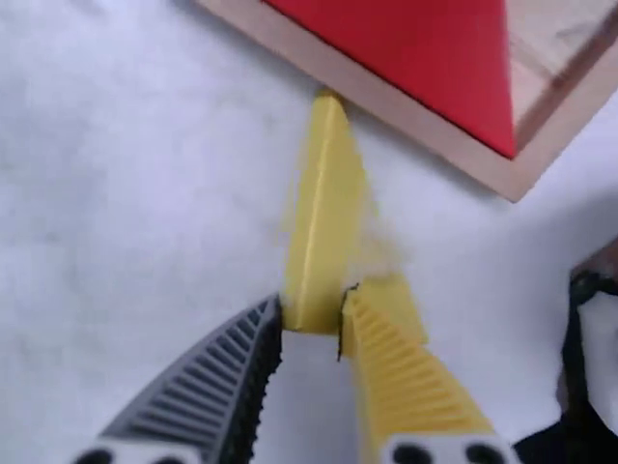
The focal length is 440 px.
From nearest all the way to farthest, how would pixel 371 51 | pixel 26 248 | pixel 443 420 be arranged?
pixel 443 420
pixel 371 51
pixel 26 248

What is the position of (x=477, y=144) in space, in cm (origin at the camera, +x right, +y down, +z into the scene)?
(5.1, -2.3, 12.5)

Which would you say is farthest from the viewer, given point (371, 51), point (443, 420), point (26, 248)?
point (26, 248)

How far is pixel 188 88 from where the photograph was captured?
12.6 cm

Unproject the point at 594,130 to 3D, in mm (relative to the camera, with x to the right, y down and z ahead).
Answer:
(85, -28, 127)

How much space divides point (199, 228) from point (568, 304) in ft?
0.423

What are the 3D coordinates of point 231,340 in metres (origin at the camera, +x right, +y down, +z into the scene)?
(-0.017, 0.028, 0.108)

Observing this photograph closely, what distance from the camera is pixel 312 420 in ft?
0.574

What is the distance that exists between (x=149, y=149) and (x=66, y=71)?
1.21 inches

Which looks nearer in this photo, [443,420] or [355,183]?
[443,420]

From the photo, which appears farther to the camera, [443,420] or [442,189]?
[442,189]

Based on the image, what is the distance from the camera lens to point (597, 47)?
116 mm

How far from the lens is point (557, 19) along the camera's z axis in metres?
0.115

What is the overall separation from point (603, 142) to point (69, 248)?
0.169 metres

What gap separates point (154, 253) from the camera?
0.145m

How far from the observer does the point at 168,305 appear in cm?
15.3

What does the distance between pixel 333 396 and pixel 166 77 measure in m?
0.128

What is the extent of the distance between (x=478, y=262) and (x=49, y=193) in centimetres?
14.0

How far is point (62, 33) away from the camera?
12.2 cm

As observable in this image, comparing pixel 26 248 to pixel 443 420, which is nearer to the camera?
pixel 443 420

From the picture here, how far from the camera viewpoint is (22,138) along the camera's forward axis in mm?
132

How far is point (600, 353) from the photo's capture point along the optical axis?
0.464 feet

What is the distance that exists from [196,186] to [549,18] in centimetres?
10.8
